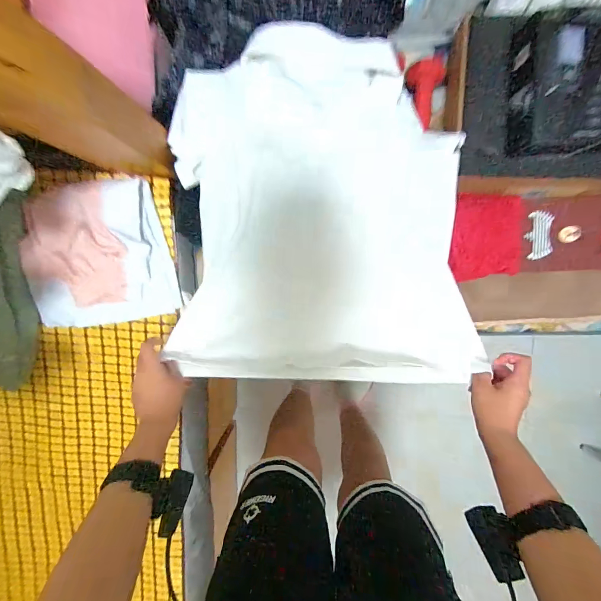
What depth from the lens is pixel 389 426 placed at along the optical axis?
98.4cm

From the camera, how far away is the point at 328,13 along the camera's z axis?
1.669 ft

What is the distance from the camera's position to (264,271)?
563 millimetres

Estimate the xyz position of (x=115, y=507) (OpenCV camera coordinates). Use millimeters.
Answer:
(-196, 219, 364)

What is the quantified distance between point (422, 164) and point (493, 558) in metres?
0.554

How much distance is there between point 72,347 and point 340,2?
78.5 centimetres

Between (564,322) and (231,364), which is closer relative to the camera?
(231,364)

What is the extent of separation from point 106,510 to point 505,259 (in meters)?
0.705

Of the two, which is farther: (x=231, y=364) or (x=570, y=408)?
(x=570, y=408)

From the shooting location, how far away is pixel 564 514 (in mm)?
349

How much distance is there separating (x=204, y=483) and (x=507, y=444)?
65.9 centimetres

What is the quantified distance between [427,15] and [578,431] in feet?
4.190

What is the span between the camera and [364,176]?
0.597m

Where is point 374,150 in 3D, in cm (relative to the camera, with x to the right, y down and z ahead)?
(12.8, -26.1, 59.6)

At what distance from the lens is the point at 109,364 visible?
2.351 ft

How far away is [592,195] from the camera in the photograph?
62.1 cm

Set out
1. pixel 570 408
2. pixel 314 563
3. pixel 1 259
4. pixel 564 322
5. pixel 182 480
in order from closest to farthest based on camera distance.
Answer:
1. pixel 182 480
2. pixel 314 563
3. pixel 1 259
4. pixel 564 322
5. pixel 570 408

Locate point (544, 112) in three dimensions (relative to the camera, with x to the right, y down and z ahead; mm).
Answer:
(351, -270, 495)

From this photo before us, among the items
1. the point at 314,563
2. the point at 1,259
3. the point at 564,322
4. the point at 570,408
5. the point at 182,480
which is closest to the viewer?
the point at 182,480

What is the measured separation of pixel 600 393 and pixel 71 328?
4.841 feet

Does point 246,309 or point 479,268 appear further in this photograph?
point 479,268

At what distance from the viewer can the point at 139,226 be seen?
0.617 m

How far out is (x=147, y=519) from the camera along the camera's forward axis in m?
0.388
